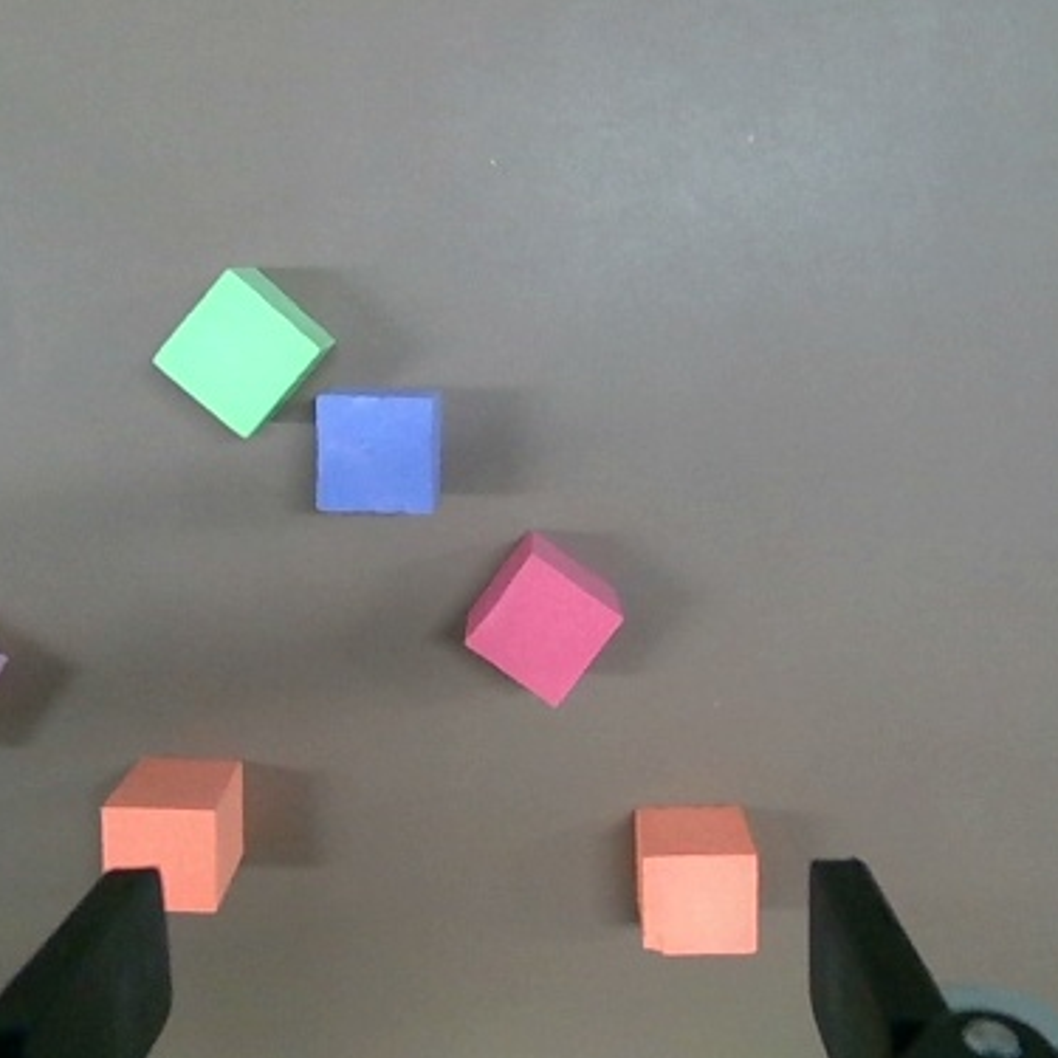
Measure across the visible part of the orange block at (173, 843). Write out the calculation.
Actual span ~ 8.0 cm
Opposite edges: (173, 760), (173, 909)
Span in pixels = 909 - 760 = 149 px
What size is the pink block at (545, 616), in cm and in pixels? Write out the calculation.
Actual span ~ 6.8 cm
Opposite edges: (505, 673), (582, 565)
Span in pixels = sqrt((582 - 505)**2 + (673 - 565)**2) = 133 px
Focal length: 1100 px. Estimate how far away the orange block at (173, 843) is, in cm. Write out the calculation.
Depth = focal length * actual span / span in pixels = 1100 * 8.0 / 149 = 59.1 cm
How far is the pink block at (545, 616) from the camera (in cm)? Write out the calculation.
Depth = focal length * actual span / span in pixels = 1100 * 6.8 / 133 = 56.2 cm
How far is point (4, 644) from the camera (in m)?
0.62
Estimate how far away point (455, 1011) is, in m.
0.66
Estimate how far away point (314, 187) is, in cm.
57.6
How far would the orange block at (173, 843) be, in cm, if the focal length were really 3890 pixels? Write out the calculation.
Depth = focal length * actual span / span in pixels = 3890 * 8.0 / 149 = 208.9 cm
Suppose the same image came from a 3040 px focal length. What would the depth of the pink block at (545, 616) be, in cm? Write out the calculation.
Depth = focal length * actual span / span in pixels = 3040 * 6.8 / 133 = 155.4 cm
